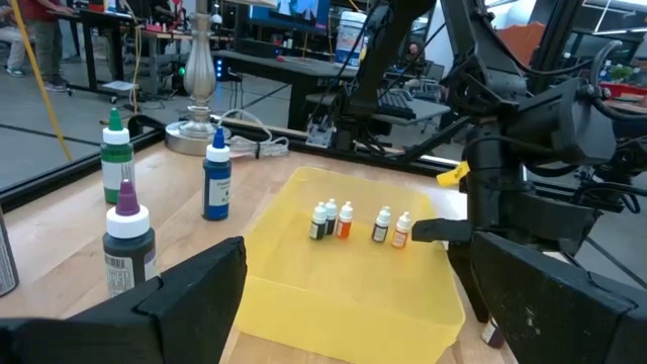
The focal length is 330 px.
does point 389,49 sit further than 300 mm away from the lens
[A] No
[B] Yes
B
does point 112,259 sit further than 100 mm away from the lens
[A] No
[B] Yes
B
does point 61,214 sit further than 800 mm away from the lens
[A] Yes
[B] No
B
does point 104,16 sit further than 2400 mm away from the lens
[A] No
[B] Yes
B
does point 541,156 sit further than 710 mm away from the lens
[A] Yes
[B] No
B
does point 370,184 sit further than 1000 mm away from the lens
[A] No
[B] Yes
A
